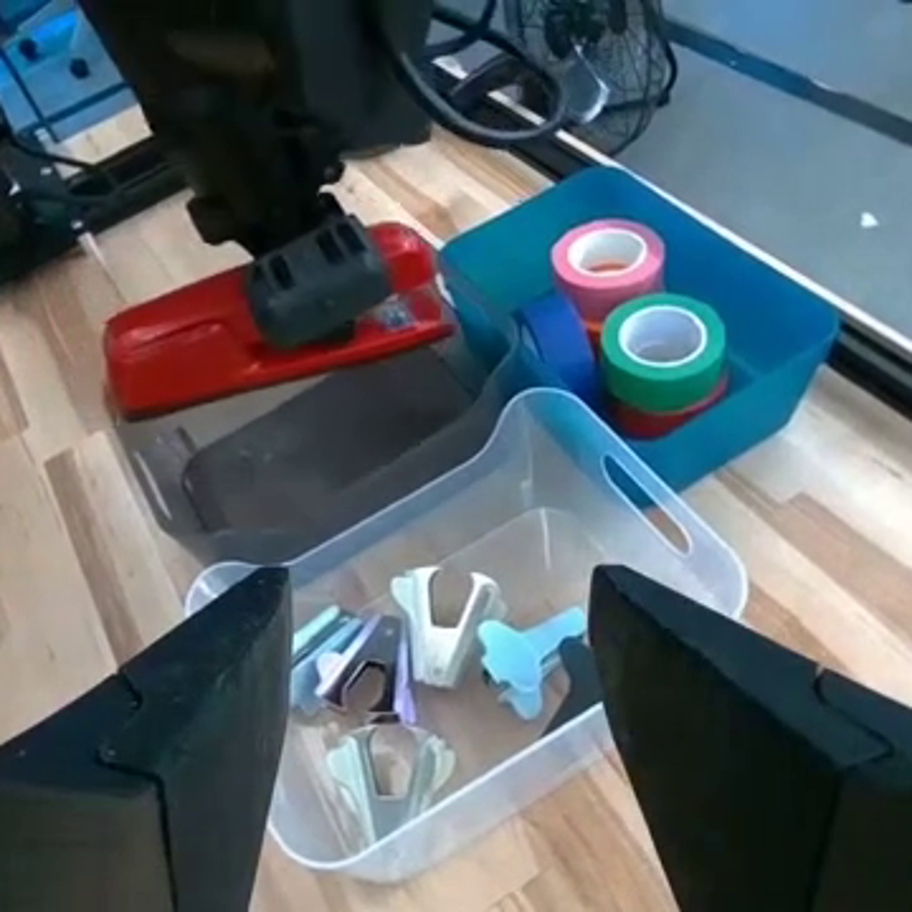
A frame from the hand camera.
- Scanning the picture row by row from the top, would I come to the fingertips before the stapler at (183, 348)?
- no
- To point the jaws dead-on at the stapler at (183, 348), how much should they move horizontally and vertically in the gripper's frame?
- left: 0.100 m, down: 0.031 m
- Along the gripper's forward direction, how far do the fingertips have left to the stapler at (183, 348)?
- 0.279 m
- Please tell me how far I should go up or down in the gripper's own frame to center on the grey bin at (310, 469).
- down: 0.121 m
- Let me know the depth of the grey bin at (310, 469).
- 0.482 m
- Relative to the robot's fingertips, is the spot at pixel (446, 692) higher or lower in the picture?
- lower
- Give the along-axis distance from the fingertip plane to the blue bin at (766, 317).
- 0.317 m
